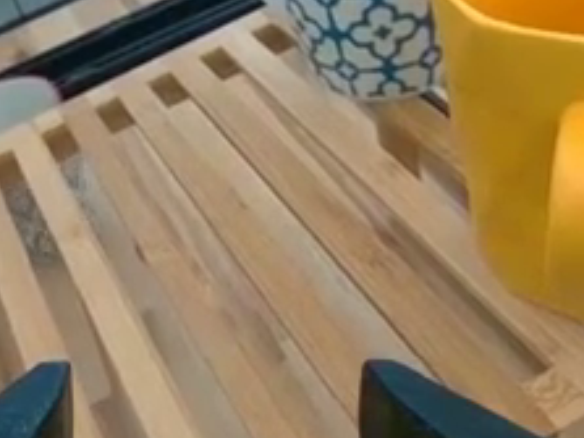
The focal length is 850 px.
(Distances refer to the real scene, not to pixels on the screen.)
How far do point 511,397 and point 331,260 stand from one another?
0.074m

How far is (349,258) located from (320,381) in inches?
1.88

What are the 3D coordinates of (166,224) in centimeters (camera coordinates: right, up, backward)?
(-4.8, -0.2, -31.7)

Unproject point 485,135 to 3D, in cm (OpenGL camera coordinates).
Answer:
(4.7, 2.1, -22.2)

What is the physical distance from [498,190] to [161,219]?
5.25 inches

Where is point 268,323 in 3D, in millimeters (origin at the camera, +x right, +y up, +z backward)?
(-9, -34, -275)

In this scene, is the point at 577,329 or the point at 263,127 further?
the point at 263,127

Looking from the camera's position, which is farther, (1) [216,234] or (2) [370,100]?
(2) [370,100]

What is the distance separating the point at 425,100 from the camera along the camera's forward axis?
0.340 meters

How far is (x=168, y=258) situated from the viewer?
302 millimetres

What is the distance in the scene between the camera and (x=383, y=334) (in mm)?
263

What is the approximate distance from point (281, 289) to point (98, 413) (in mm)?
72

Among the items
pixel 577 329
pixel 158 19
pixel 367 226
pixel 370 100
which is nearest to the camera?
pixel 577 329

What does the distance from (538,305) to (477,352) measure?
2.4 cm

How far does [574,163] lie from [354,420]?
9.7 cm

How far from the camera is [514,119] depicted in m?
0.209

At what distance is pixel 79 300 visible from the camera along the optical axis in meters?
0.298

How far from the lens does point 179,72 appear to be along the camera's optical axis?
0.388m

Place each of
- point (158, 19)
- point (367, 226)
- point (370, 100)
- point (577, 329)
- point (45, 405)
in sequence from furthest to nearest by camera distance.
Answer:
point (158, 19)
point (370, 100)
point (367, 226)
point (577, 329)
point (45, 405)

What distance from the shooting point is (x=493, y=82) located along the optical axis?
8.00 inches

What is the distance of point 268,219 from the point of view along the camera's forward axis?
1.008 feet

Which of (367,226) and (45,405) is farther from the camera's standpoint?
(367,226)

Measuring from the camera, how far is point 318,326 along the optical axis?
26.9 cm
